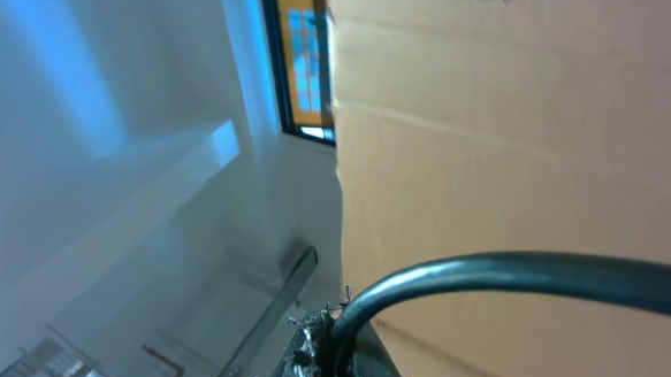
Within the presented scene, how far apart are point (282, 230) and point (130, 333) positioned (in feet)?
5.68

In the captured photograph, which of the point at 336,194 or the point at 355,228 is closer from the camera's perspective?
the point at 355,228

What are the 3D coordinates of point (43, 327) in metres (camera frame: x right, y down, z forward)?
(-1.748, 0.831, 2.247)

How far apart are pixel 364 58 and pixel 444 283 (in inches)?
21.10

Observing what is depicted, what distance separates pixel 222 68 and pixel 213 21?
0.36m

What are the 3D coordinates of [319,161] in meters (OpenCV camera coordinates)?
(-0.153, -0.262, 3.644)

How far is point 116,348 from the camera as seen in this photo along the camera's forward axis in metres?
3.18

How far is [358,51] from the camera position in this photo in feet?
1.82

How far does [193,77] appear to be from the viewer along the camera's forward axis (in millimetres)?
3024

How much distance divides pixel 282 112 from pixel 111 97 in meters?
1.51

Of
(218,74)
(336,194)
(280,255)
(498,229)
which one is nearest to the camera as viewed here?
(498,229)

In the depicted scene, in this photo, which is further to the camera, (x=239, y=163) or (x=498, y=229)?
(x=239, y=163)

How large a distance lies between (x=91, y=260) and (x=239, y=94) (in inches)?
63.06

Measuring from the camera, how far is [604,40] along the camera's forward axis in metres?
0.39

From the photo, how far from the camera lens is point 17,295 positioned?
2.06 metres

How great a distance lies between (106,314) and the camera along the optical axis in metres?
3.00

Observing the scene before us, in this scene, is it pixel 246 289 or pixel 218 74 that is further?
pixel 246 289

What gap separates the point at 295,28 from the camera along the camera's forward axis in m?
3.06

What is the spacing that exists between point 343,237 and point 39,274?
212.7 centimetres

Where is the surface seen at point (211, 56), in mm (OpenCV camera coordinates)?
(-968, -1029, 2941)

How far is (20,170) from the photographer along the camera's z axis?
2106mm

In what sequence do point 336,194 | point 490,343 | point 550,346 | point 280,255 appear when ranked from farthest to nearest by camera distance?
point 280,255 > point 336,194 > point 490,343 > point 550,346

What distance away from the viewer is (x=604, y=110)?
0.43 metres
